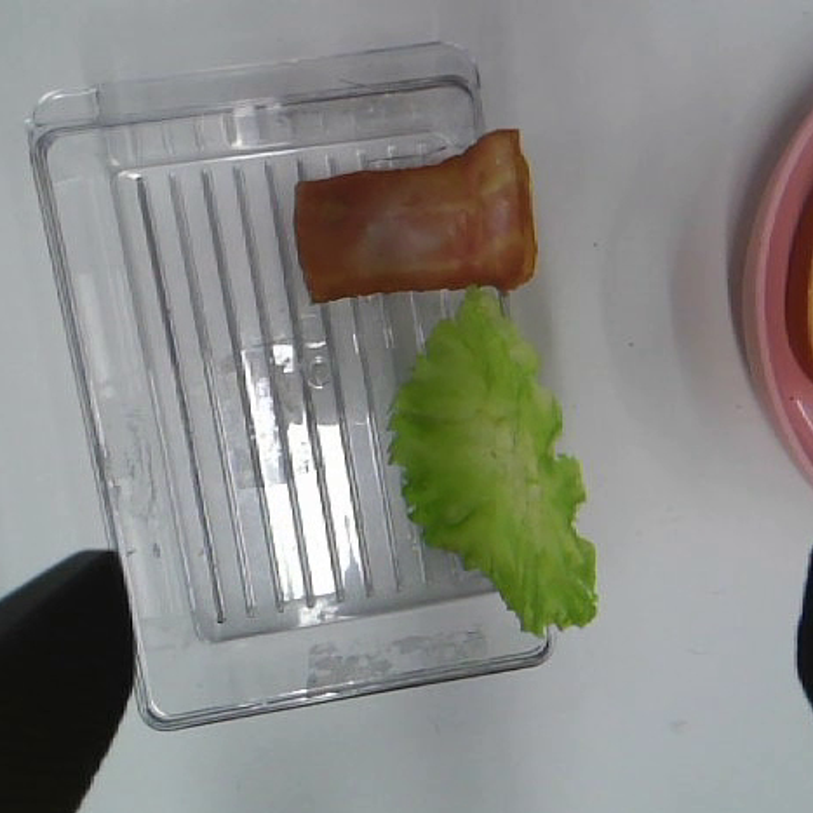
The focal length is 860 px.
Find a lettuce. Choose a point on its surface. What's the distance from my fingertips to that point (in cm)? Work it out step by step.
Where the fingertips would meet: pixel (464, 605), depth ≈ 12.1 cm
Lettuce: pixel (486, 460), depth ≈ 30.1 cm
Ahead = object depth - fingertip depth = 30.1 - 12.1 = 18.0 cm
Right of the fingertips ≈ 0.8 cm
Down from the fingertips ≈ -0.3 cm
Total distance = √(ahead² + right² + down²) = √(18.0² + 0.8² + (-0.3)²) = 18.0 cm
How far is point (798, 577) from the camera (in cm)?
33.4
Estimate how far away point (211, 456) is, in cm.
31.1
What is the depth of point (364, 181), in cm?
29.9
